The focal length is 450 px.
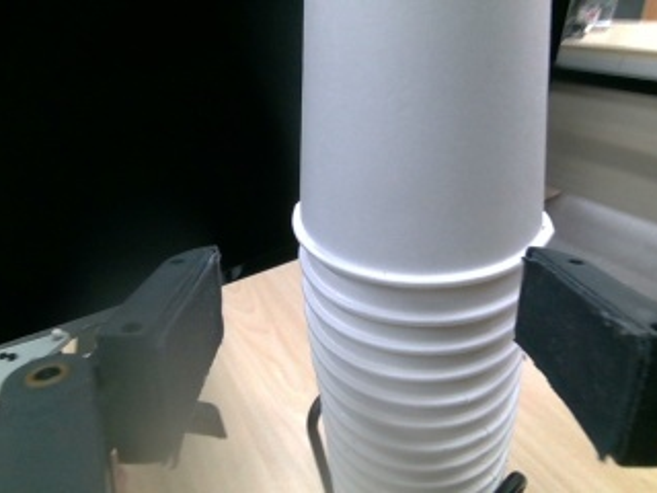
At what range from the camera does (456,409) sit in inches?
6.07

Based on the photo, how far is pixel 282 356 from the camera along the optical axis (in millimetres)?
457

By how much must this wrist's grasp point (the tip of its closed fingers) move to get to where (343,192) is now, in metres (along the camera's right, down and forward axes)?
(-0.005, -0.022, 0.020)

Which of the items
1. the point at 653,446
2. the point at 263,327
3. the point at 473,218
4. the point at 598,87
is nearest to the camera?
the point at 653,446

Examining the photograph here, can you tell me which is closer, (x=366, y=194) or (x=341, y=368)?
(x=366, y=194)

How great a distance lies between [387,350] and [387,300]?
18 mm

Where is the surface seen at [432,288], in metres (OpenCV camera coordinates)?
(0.030, 0.012, 0.130)

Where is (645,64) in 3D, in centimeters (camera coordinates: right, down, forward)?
(86.8, -49.8, 120.7)

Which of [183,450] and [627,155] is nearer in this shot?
[183,450]

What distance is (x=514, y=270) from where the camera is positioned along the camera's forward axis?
13.5 centimetres

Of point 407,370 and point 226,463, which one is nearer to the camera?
point 407,370

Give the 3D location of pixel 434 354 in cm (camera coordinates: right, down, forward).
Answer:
(3.3, 3.4, 14.0)

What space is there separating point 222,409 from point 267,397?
0.137ft

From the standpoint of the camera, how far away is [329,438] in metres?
0.198

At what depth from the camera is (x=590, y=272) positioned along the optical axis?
0.286ft

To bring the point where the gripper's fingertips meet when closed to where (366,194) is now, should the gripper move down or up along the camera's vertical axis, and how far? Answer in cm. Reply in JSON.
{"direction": "up", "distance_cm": 2.1}

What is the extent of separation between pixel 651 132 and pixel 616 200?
23.2 centimetres

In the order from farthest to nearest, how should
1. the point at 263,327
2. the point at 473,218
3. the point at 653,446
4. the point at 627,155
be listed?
the point at 627,155, the point at 263,327, the point at 473,218, the point at 653,446

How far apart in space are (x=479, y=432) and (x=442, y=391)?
3.1 cm

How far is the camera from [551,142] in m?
1.583

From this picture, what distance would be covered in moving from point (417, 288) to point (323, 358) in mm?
57

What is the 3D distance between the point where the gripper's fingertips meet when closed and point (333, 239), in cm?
3.0

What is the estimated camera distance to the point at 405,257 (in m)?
0.130

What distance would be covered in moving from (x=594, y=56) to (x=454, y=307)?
1508 mm

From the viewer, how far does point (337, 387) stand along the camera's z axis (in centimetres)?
16.7

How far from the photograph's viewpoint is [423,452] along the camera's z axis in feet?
0.545

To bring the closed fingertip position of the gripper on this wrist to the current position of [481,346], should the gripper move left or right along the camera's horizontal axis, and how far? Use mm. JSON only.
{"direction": "right", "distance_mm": 39}
